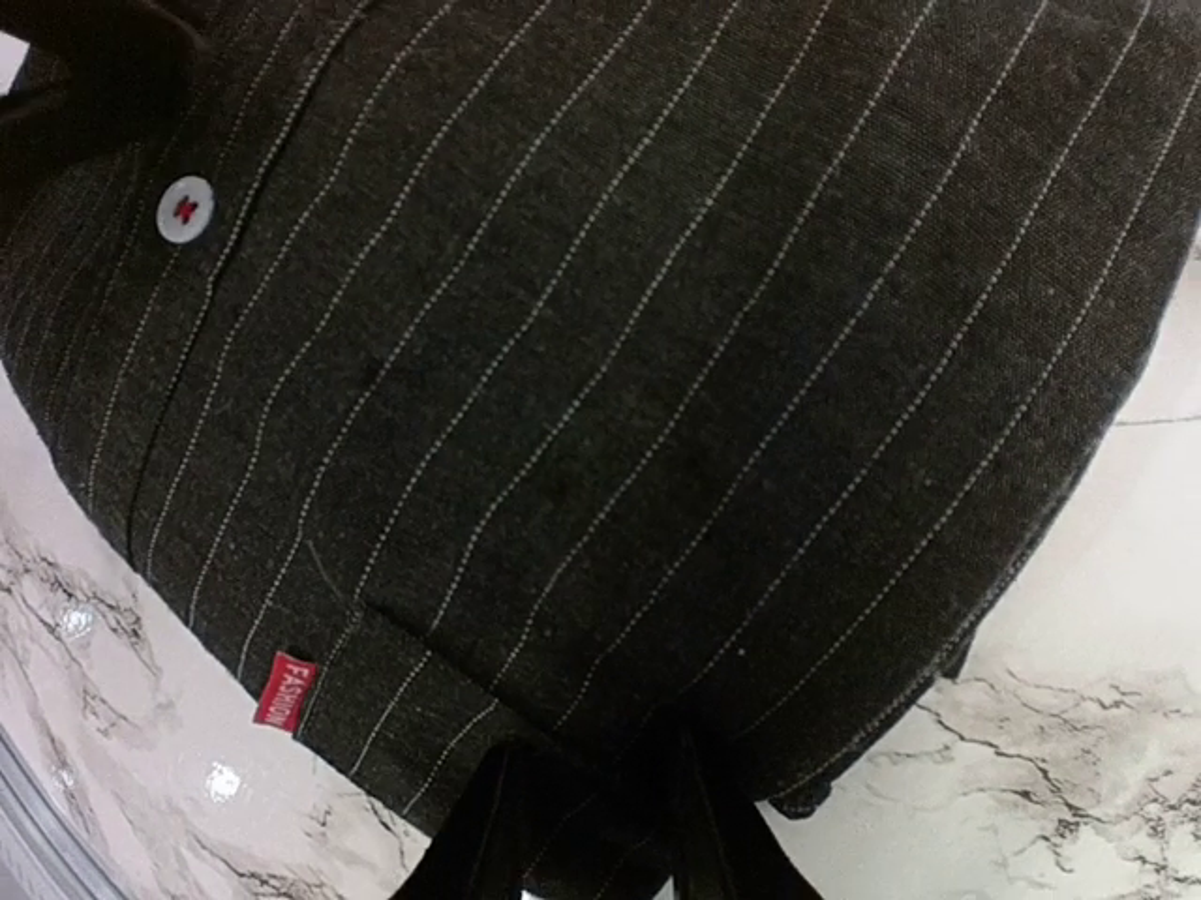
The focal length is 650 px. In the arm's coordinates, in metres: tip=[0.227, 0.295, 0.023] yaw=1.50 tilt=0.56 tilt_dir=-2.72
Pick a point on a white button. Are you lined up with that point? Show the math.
White button: pixel (184, 207)
Spot straight below the gripper: (593, 770)
Offset right in the picture ≈ -0.074 m
Offset up in the picture ≈ 0.098 m
Picture right, in the arm's axes = (cos(yaw), sin(yaw)) = (cos(1.50), sin(1.50)) = (0.071, 0.997)
Picture up, in the arm's axes = (-sin(yaw), cos(yaw)) = (-0.997, 0.071)
Move = offset right × picture right + offset up × picture up = -0.074 × (0.071, 0.997) + 0.098 × (-0.997, 0.071) = (-0.103, -0.067) m
Target = tip + move = (0.227, 0.295) + (-0.103, -0.067) = (0.124, 0.228) m
Length of the move = √((-0.103)² + (-0.067)²) = 0.123 m
Lined up (within 0.02 m)? 0.123 ≥ 0.02, so no
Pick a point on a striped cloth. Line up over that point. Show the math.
Striped cloth: pixel (614, 364)
Spot straight below the gripper: (593, 770)
Offset right in the picture ≈ 0.006 m
Offset up in the picture ≈ 0.063 m
Picture right, in the arm's axes = (cos(yaw), sin(yaw)) = (cos(1.50), sin(1.50)) = (0.071, 0.997)
Picture up, in the arm's axes = (-sin(yaw), cos(yaw)) = (-0.997, 0.071)
Move = offset right × picture right + offset up × picture up = 0.006 × (0.071, 0.997) + 0.063 × (-0.997, 0.071) = (-0.062, 0.010) m
Target = tip + move = (0.227, 0.295) + (-0.062, 0.010) = (0.165, 0.305) m
Length of the move = √((-0.062)² + 0.010²) = 0.063 m
Lined up before moving (within 0.02 m)? 0.063 ≥ 0.02, so no
